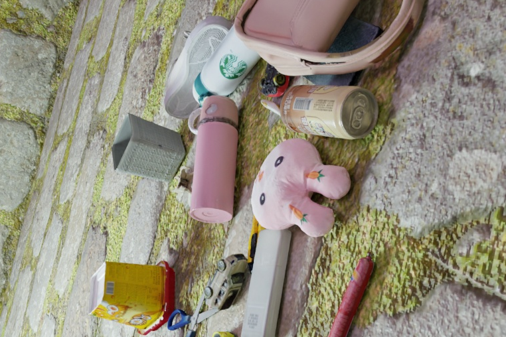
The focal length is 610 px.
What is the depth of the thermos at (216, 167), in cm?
95.5
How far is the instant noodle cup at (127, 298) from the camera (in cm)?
105.5
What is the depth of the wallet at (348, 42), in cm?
76.3
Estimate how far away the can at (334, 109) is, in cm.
70.7
